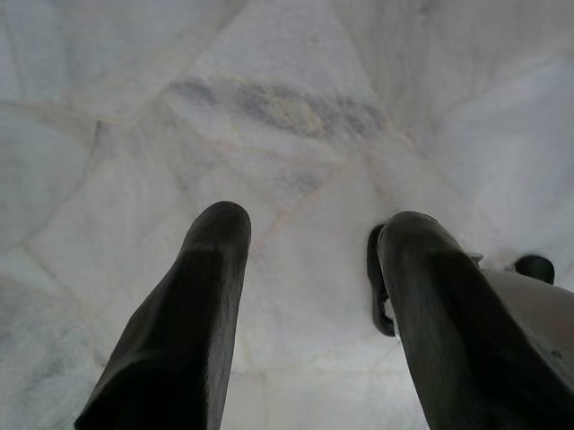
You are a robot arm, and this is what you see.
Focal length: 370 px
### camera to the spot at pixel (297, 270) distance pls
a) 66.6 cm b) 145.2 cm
a) 66.6 cm

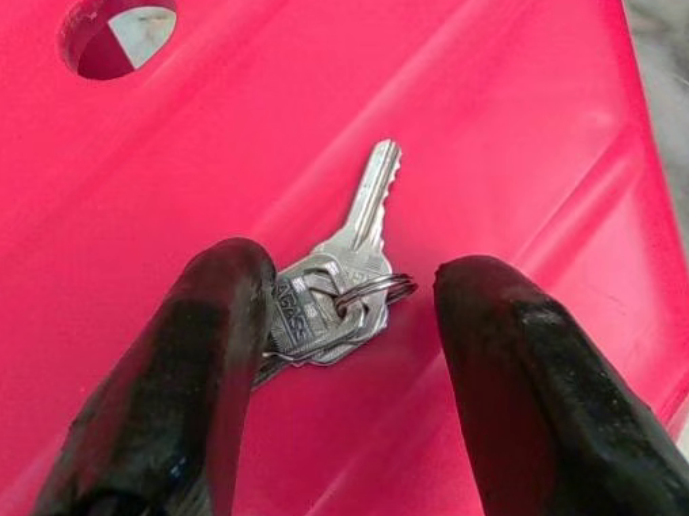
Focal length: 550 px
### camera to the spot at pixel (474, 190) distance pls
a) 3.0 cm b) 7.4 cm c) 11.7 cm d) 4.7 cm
c) 11.7 cm

